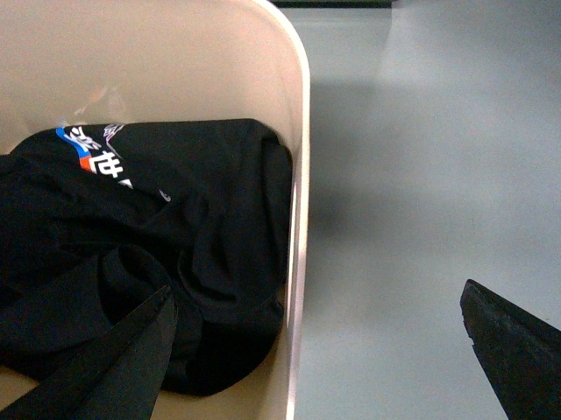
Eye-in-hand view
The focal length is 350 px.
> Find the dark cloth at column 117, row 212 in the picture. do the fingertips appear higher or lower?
lower
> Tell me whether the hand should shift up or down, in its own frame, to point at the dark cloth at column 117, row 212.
down
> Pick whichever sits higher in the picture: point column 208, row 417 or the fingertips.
the fingertips
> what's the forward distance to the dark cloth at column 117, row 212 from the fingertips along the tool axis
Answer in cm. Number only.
20.0
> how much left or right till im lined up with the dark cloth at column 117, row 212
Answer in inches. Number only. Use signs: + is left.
6.2
